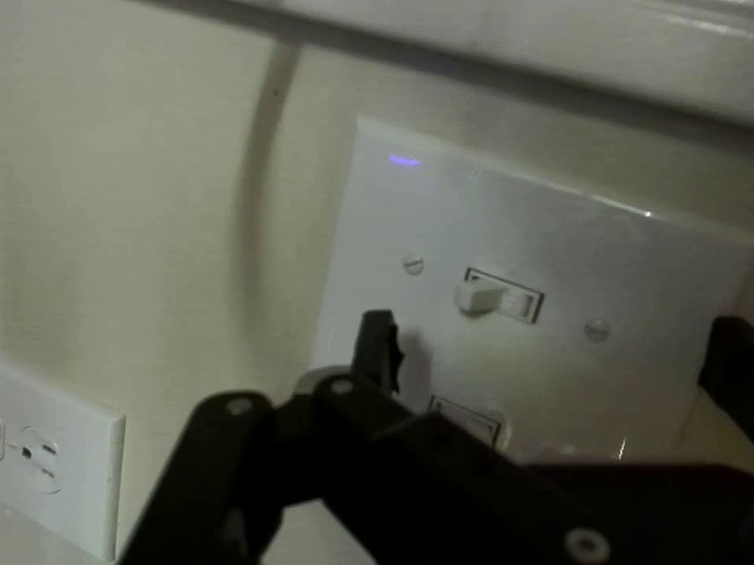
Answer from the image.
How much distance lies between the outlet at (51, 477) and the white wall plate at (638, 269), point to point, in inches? 11.0 inches
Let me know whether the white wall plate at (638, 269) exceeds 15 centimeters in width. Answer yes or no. No
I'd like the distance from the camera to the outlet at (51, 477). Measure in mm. 272 millimeters
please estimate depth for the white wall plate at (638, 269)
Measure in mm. 162 millimeters
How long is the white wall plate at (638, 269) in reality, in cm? 11.9 centimeters
